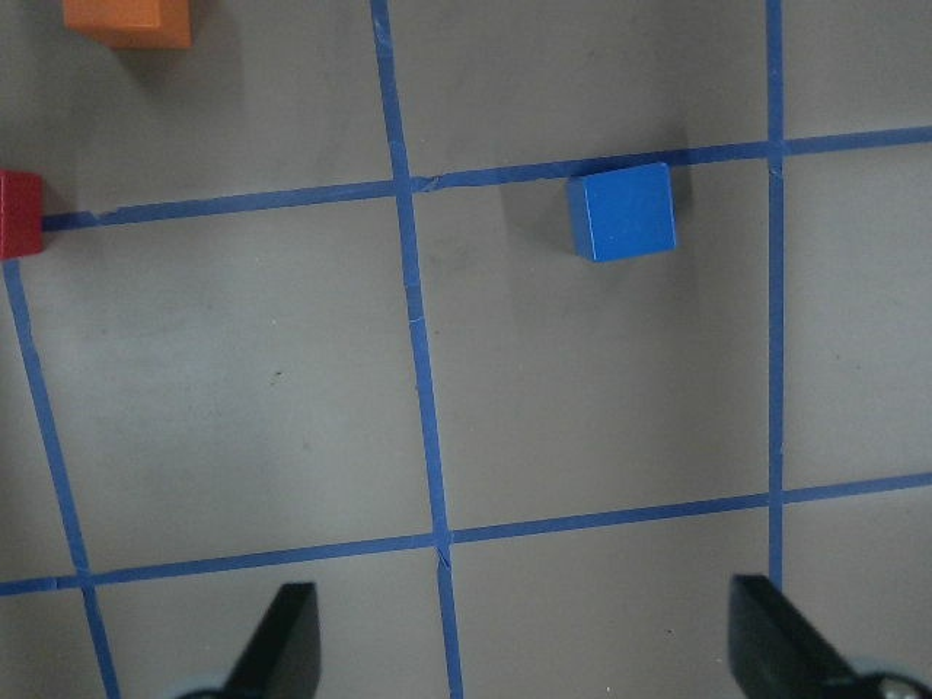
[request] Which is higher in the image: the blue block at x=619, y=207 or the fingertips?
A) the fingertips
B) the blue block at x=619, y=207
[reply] B)
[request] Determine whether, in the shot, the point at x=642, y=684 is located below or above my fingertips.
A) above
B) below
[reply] B)
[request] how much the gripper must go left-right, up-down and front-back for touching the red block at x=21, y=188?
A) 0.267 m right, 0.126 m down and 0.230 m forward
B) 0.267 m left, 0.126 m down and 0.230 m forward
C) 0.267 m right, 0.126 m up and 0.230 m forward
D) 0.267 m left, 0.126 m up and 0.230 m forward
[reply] D)
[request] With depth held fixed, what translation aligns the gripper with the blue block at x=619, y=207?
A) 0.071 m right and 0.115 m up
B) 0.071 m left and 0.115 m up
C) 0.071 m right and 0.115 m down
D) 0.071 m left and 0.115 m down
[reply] A)
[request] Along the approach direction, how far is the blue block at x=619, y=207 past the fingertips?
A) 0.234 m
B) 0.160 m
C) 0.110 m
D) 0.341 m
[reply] A)
